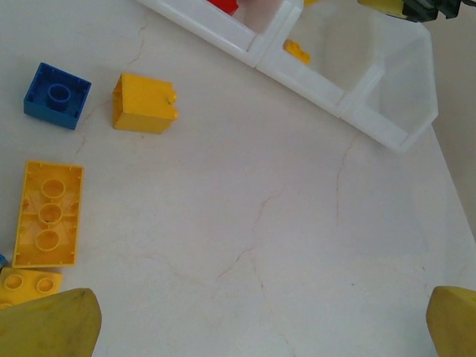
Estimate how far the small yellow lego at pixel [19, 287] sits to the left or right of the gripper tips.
Left 5.5 inches
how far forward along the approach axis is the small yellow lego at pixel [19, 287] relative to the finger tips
2.8 inches
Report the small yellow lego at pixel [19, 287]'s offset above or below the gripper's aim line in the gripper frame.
Down 2.5 inches
